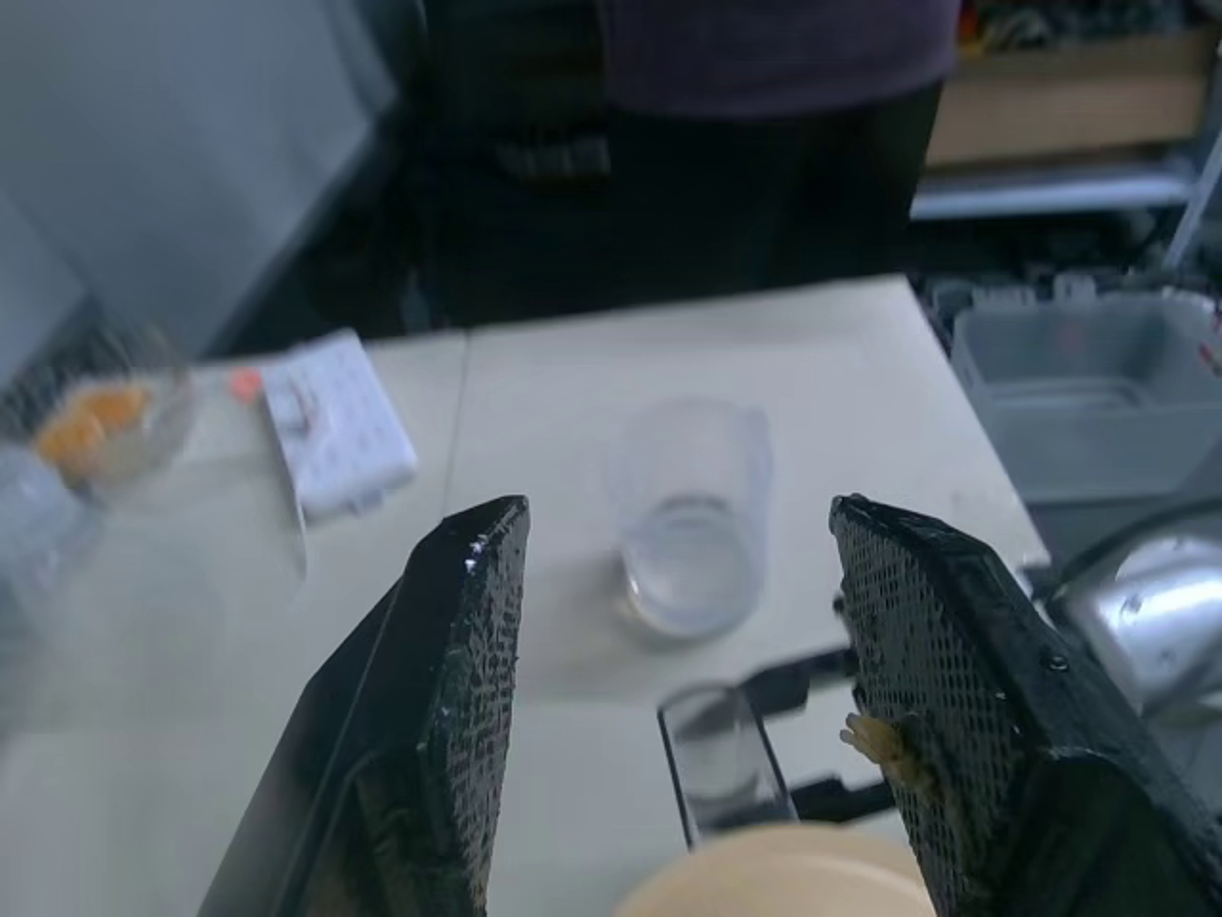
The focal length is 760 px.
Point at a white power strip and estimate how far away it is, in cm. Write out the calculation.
Pixel: (344, 419)
Endpoints: (282, 448), (393, 405)
Span in pixels = √((393 - 282)² + (448 - 405)²) = 119 px
True span ≈ 8.7 cm
Distance = focal length · true span / span in pixels = 760 · 8.7 / 119 = 55.6 cm
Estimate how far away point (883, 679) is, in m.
0.09
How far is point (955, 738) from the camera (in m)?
0.07
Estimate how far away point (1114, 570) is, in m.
0.24
